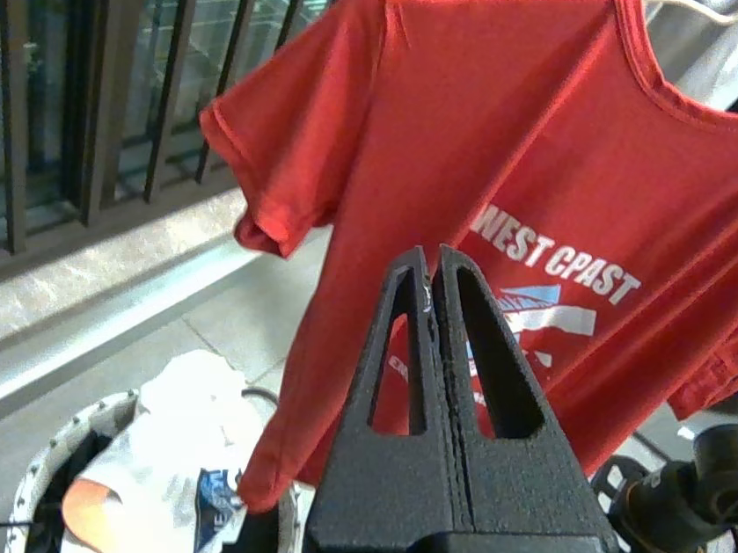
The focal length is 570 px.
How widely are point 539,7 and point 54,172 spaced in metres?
0.859

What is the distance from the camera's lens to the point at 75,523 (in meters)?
0.715

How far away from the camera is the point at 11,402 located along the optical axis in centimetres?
106.2

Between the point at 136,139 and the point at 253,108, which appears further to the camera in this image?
the point at 136,139

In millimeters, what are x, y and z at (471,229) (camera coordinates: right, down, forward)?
(75, -35, 417)

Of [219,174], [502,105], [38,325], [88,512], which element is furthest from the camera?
[219,174]

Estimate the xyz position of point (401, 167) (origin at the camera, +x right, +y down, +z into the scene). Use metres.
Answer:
(0.023, -0.076, 0.397)

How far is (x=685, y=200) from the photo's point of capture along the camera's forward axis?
38.6 cm

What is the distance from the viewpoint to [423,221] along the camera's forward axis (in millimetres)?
413

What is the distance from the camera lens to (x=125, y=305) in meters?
1.155

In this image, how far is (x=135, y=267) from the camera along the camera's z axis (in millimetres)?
1053

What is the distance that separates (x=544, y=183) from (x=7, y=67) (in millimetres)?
696

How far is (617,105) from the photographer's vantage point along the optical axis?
362mm

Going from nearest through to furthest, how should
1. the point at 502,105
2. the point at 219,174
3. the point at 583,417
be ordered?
the point at 502,105
the point at 583,417
the point at 219,174

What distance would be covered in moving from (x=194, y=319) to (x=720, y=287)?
1.131 m

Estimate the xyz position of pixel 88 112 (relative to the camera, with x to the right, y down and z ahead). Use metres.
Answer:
(-0.414, -0.243, 0.855)

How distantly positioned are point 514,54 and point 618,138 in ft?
0.291

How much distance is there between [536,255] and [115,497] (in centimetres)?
65.1

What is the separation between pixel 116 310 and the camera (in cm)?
114.2

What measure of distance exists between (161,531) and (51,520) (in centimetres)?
14.4

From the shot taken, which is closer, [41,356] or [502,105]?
[502,105]

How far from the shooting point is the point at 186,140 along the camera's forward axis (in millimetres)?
1089

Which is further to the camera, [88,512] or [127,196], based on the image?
[127,196]
